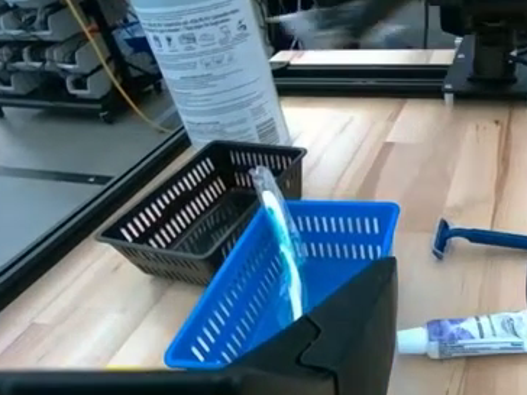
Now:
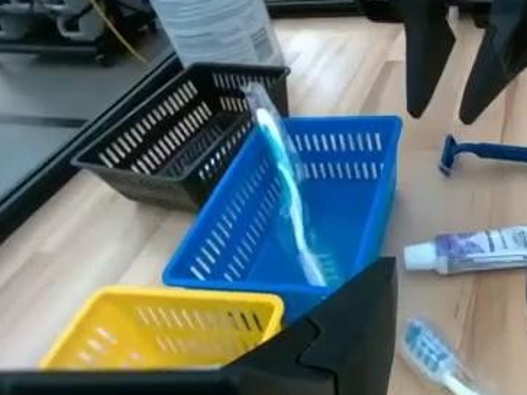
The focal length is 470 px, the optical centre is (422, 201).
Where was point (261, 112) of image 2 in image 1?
[267, 194]
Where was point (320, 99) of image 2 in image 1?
[322, 175]
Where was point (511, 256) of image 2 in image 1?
[500, 343]
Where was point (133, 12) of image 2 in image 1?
[141, 73]
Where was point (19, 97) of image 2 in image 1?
[22, 150]
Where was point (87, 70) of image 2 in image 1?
[90, 125]
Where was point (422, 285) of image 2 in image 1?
[413, 370]
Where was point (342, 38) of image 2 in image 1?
[344, 118]
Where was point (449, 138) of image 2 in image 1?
[442, 222]
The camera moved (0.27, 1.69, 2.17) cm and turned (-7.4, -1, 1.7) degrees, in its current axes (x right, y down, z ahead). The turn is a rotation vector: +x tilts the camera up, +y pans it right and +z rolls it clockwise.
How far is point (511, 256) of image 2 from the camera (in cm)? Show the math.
Match in image 1: (500, 343)
Lens distortion: small
With the camera's turn undone = (500, 343) rotated by (7.4, 1, -1.7) degrees = (509, 277)
Shift in y = 277 - 256 = 21 px
Pixels from centre = 277 - 201 = 76 px
Depth = (focal length × move down - pixels from centre × move ahead) / shift = (470 × 1.69 - 76 × 2.17) / 21 = (794.3 - 164.92) / 21 = 629.38 / 21 = 30.0 cm
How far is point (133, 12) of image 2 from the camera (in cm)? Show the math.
Match in image 1: (141, 73)
Lens distortion: small
With the camera's turn undone = (141, 73) rotated by (7.4, 1, -1.7) degrees = (135, 16)
Shift in y = 16 - 12 = 4 px, too small to triangulate
Depth ≈ 292.3 cm
